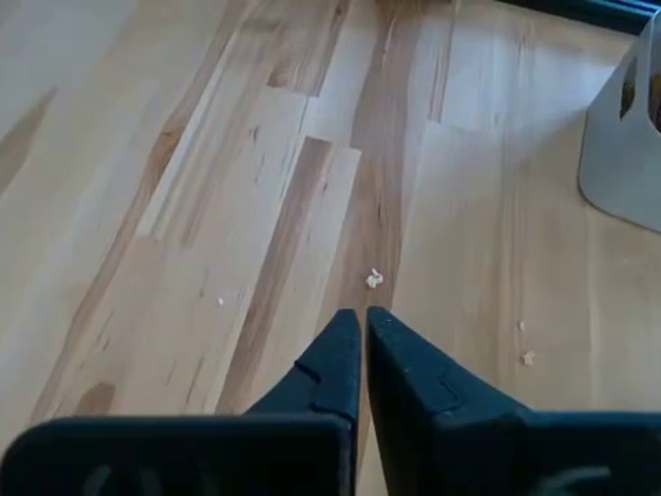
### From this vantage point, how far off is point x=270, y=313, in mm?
About 280mm

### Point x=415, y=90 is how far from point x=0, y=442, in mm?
About 370mm

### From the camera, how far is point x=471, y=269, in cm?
About 31.0cm

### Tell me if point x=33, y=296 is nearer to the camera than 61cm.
Yes

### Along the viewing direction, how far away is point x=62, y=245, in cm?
About 28.2cm

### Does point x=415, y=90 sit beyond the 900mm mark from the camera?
No

